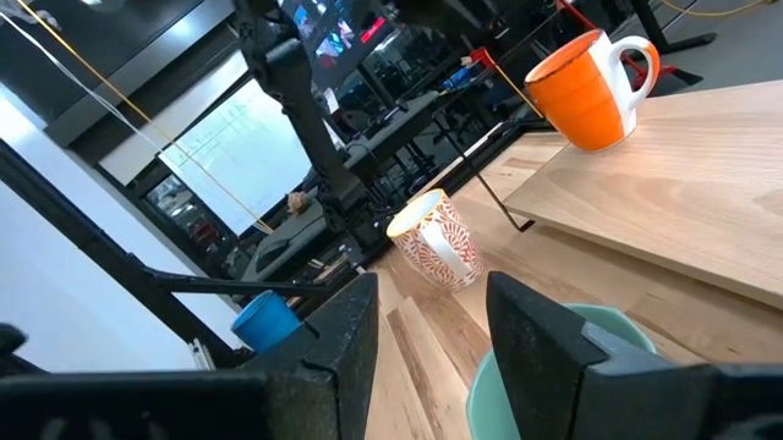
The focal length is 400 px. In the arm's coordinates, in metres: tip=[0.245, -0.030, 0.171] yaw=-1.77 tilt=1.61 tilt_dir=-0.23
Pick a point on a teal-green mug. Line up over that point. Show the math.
Teal-green mug: at (491, 416)
Where the gripper would land: below the picture
Gap right in the picture ≈ -0.034 m
Gap up in the picture ≈ 0.059 m
Picture right, in the arm's axes = (cos(yaw), sin(yaw)) = (cos(-1.77), sin(-1.77)) = (-0.198, -0.980)
Picture up, in the arm's axes = (-sin(yaw), cos(yaw)) = (0.980, -0.198)
Move = gap right × picture right + gap up × picture up = -0.034 × (-0.198, -0.980) + 0.059 × (0.980, -0.198) = (0.065, 0.022) m
Target = tip + move = (0.245, -0.030) + (0.065, 0.022) = (0.310, -0.008) m
Distance to move = √(0.065² + 0.022²) = 0.069 m
Lined up already (within 0.02 m)? 0.069 ≥ 0.02, so no
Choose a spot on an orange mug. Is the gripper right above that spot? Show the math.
Orange mug: at (585, 98)
Where the gripper would land: below the picture
Gap right in the picture ≈ 0.167 m
Gap up in the picture ≈ 0.312 m
Picture right, in the arm's axes = (cos(yaw), sin(yaw)) = (cos(-1.77), sin(-1.77)) = (-0.198, -0.980)
Picture up, in the arm's axes = (-sin(yaw), cos(yaw)) = (0.980, -0.198)
Move = gap right × picture right + gap up × picture up = 0.167 × (-0.198, -0.980) + 0.312 × (0.980, -0.198) = (0.273, -0.225) m
Target = tip + move = (0.245, -0.030) + (0.273, -0.225) = (0.518, -0.255) m
Distance to move = √(0.273² + (-0.225)²) = 0.354 m
Lined up (within 0.02 m)? 0.354 ≥ 0.02, so no
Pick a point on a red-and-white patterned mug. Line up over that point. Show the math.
Red-and-white patterned mug: at (428, 231)
Where the gripper would land: below the picture
Gap right in the picture ≈ -0.040 m
Gap up in the picture ≈ 0.313 m
Picture right, in the arm's axes = (cos(yaw), sin(yaw)) = (cos(-1.77), sin(-1.77)) = (-0.198, -0.980)
Picture up, in the arm's axes = (-sin(yaw), cos(yaw)) = (0.980, -0.198)
Move = gap right × picture right + gap up × picture up = -0.040 × (-0.198, -0.980) + 0.313 × (0.980, -0.198) = (0.315, -0.023) m
Target = tip + move = (0.245, -0.030) + (0.315, -0.023) = (0.560, -0.053) m
Distance to move = √(0.315² + (-0.023)²) = 0.316 m
Lined up already (within 0.02 m)? 0.316 ≥ 0.02, so no
